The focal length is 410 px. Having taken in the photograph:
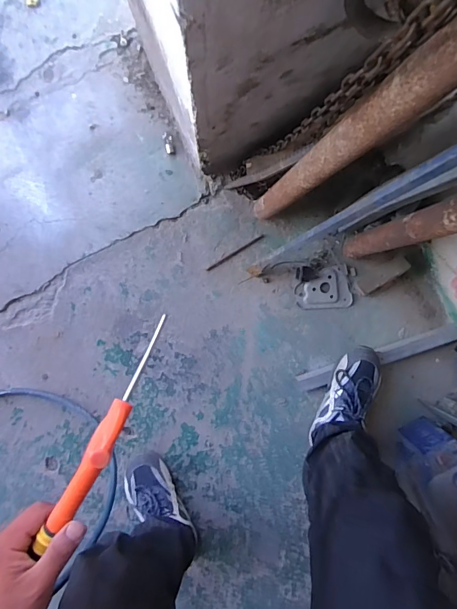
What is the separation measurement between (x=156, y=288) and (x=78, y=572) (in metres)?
0.53

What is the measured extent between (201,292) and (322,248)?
288 millimetres

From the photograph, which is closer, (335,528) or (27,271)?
(335,528)

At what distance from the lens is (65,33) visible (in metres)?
0.85

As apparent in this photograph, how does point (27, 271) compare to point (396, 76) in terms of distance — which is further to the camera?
point (27, 271)

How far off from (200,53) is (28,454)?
937 millimetres

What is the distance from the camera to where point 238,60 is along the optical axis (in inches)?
15.96

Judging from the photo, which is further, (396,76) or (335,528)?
(335,528)

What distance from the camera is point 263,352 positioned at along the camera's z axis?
944 mm

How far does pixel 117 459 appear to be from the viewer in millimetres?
948

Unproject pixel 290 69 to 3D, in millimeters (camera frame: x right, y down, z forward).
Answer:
(75, -283, 495)

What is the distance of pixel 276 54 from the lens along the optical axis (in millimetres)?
438

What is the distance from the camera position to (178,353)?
94.3 centimetres

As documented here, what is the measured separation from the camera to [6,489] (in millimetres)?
963

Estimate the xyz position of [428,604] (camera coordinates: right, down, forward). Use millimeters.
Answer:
(211, 316, 435)

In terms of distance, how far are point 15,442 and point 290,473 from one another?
64.8cm

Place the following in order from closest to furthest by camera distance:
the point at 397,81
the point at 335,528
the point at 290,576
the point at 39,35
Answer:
the point at 397,81, the point at 335,528, the point at 39,35, the point at 290,576

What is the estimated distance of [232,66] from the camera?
0.41 m

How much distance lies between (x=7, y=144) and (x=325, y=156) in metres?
0.70

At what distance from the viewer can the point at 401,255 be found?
0.92 metres

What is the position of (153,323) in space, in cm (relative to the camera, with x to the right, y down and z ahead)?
(-16.8, 4.3, 92.4)

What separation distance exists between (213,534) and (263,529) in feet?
0.41

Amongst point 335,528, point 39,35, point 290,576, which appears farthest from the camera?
point 290,576
